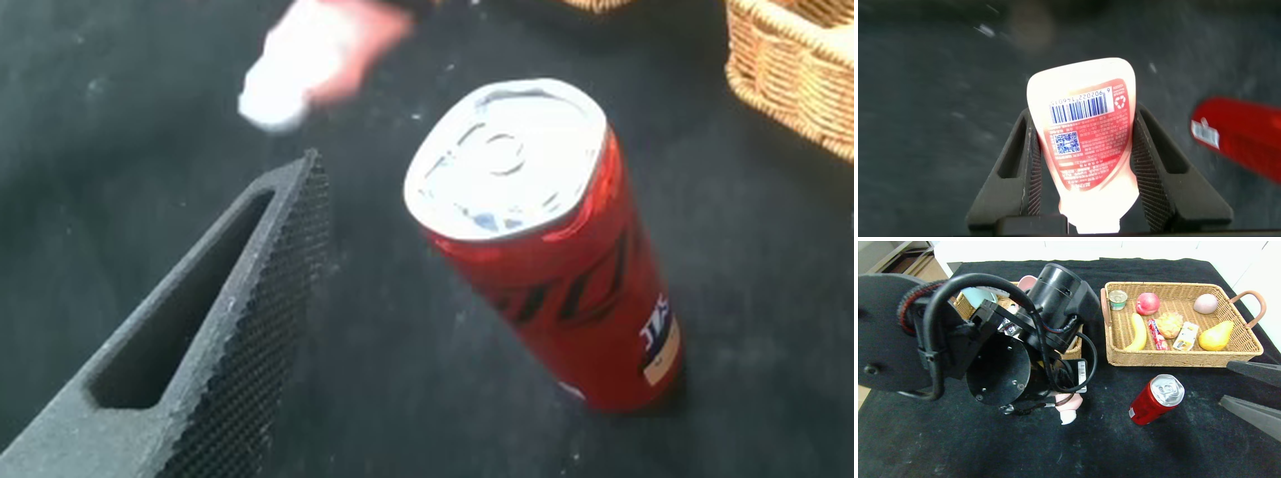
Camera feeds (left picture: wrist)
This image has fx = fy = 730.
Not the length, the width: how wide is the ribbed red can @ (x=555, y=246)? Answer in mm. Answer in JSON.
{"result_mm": 52}
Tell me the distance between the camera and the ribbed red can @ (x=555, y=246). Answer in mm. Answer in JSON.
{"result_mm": 190}
